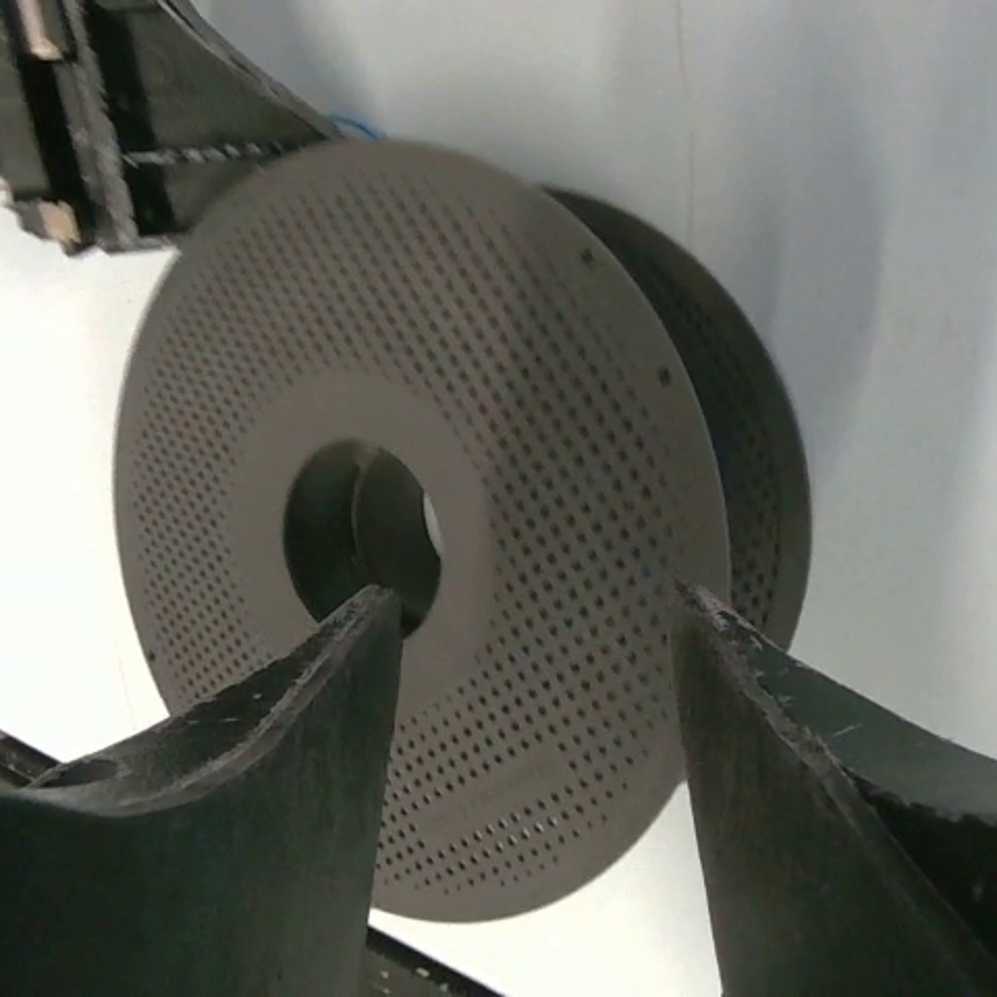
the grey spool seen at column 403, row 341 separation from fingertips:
9.0 cm
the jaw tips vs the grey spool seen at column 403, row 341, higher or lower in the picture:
lower
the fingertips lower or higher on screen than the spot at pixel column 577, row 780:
higher
